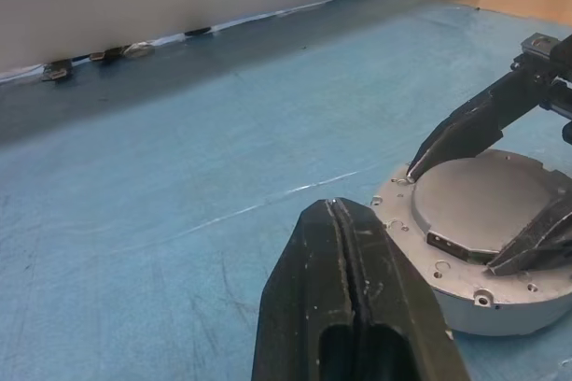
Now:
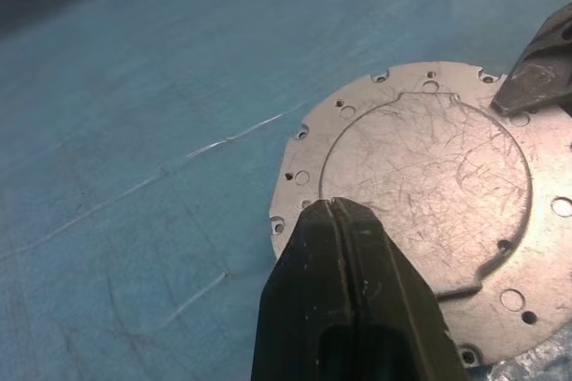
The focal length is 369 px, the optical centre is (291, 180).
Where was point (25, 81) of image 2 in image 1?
[165, 131]
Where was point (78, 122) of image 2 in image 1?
[204, 162]
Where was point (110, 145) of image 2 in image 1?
[227, 179]
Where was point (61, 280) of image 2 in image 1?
[188, 264]
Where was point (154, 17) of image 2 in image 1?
[263, 96]
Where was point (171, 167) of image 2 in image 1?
[273, 198]
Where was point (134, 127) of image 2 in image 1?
[246, 169]
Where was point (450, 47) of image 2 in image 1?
hidden
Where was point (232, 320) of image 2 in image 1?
hidden
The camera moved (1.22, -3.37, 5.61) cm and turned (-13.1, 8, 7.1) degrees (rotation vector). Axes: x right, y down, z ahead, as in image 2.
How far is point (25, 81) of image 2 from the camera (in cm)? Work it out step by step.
Match in image 1: (165, 131)
Lens distortion: too large to triangulate
Depth by eye: about 25.2 cm
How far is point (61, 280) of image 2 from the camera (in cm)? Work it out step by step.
Match in image 1: (188, 264)
Lens distortion: small
Without the rotation = (188, 264) rotated by (13.1, -8, -7.1) degrees = (140, 196)
Parallax in y = 196 - 280 = -84 px
Pixels from centre = 196 - 180 = 16 px
Depth = (focal length * move down - pixels from centre * move ahead) / parallax = (369 * (-3.37) - 16 * 5.61) / (-84) = (-1243.53 - 89.76) / (-84) = -1333.29 / (-84) = 15.9 cm
